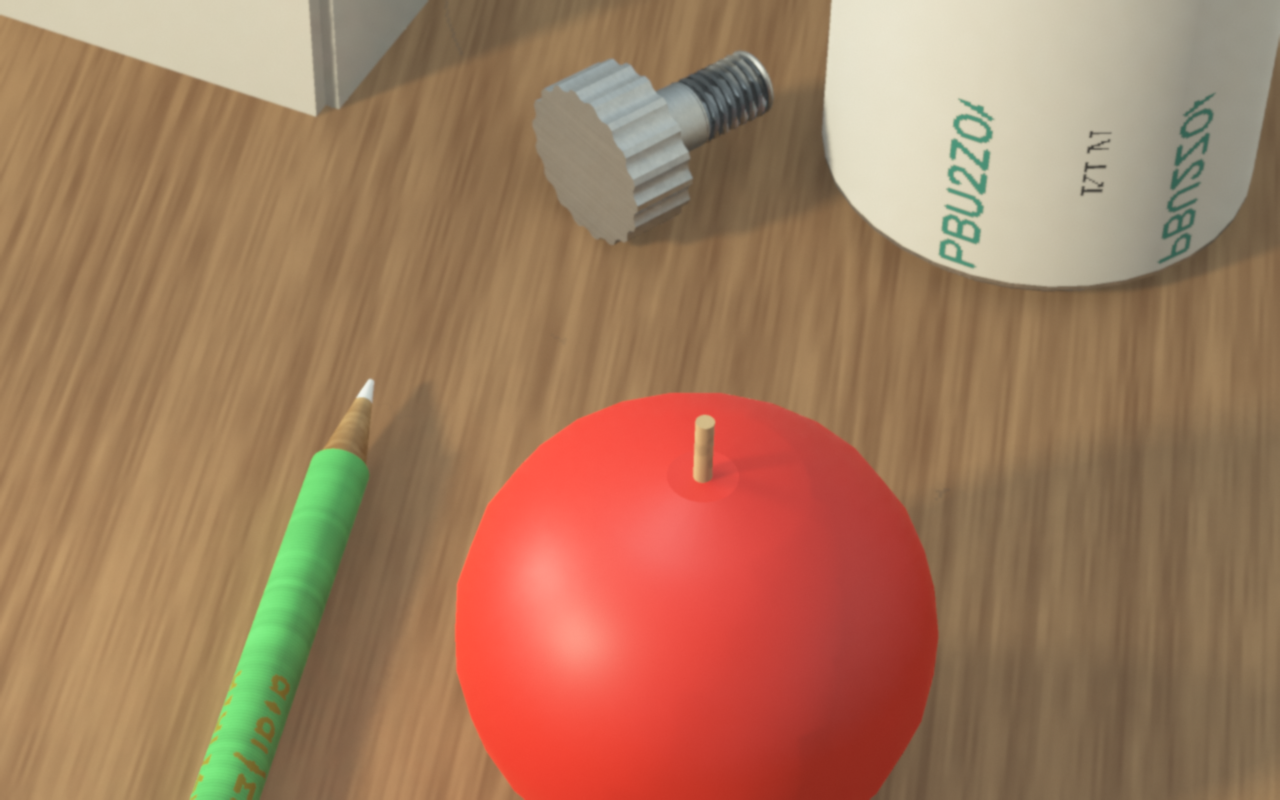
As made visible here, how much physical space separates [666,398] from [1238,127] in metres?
0.134

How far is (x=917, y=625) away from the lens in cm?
44.6

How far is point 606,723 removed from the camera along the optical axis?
0.433 metres

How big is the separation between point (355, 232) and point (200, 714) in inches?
4.19

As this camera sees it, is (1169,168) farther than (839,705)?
Yes

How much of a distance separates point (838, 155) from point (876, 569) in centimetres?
13.8

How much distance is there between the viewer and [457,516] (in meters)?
0.518

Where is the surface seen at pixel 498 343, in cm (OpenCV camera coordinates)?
(-2.3, -0.9, 54.5)

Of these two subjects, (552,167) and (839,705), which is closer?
(839,705)

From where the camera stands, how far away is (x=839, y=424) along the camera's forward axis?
534 millimetres

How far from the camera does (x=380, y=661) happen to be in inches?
19.56

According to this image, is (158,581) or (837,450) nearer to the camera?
(837,450)

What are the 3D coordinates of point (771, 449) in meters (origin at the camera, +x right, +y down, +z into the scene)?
(0.018, 0.007, 0.446)

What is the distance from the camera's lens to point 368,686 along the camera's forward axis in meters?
0.493

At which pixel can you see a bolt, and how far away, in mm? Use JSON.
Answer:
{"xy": [638, 138], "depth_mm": 544}

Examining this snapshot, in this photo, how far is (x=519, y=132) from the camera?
583 mm

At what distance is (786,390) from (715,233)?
0.039 m

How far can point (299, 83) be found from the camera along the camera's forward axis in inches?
22.87
